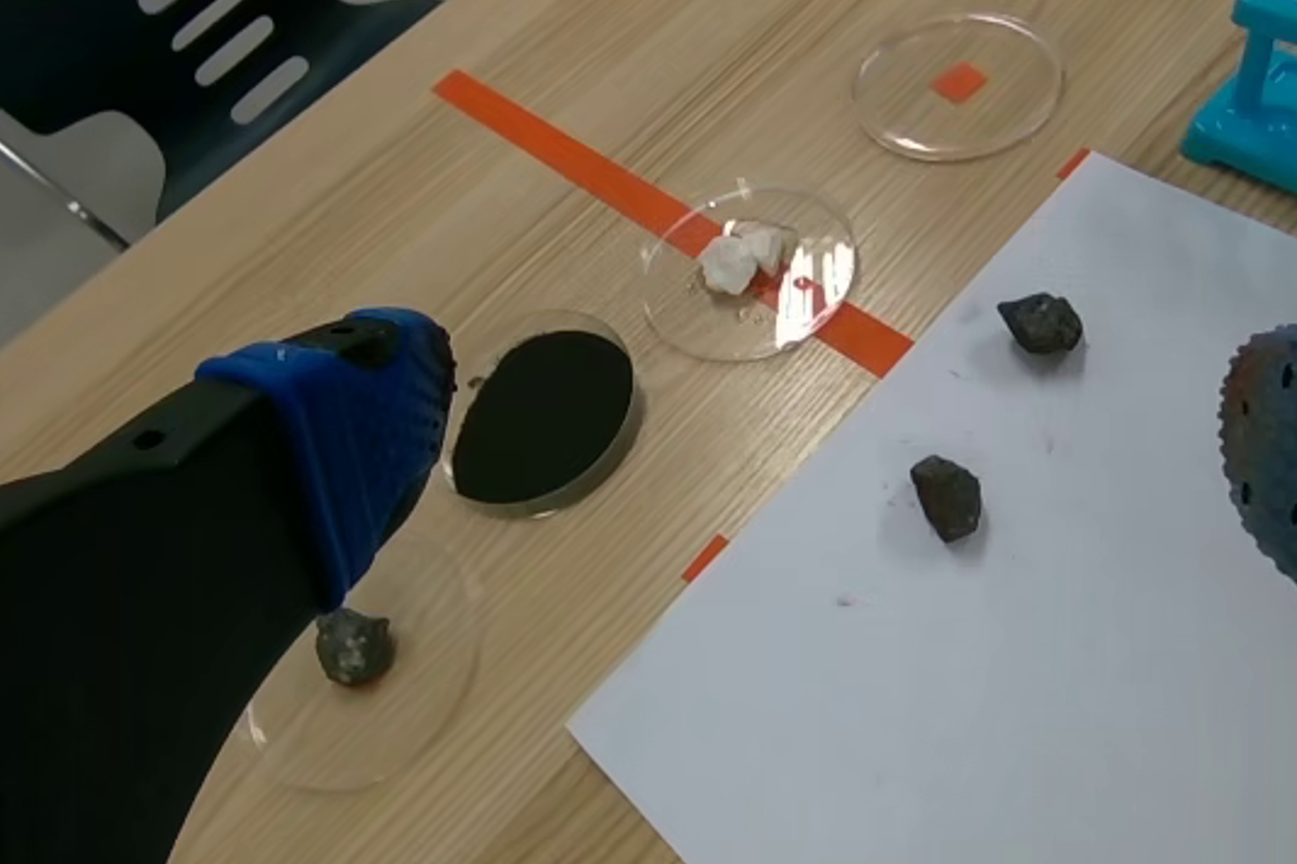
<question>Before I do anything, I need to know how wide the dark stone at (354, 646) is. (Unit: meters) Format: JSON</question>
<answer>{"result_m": 0.026}</answer>
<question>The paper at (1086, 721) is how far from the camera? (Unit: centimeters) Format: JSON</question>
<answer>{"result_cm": 27.4}</answer>
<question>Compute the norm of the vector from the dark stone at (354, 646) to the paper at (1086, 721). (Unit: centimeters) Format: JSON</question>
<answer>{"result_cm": 23.7}</answer>
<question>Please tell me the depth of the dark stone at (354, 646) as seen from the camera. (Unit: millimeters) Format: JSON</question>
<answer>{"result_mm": 326}</answer>
